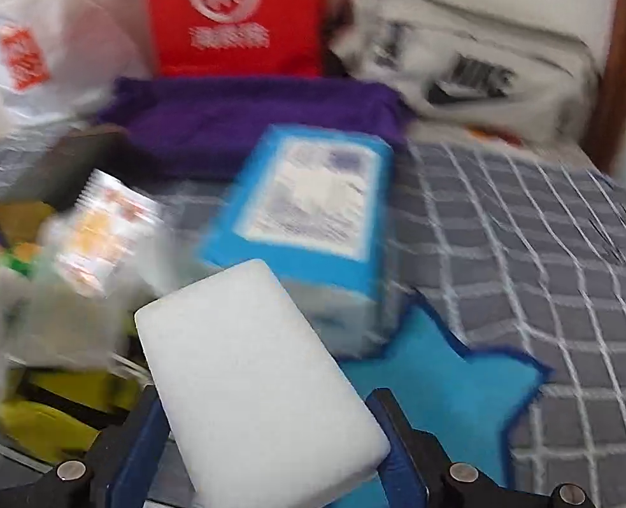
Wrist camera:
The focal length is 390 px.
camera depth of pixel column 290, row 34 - 44.0 cm
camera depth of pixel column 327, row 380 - 9.9 cm
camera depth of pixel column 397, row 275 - 25.7 cm
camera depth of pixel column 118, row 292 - 17.0 cm
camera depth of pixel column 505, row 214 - 32.3 cm
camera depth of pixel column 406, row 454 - 8.0 cm
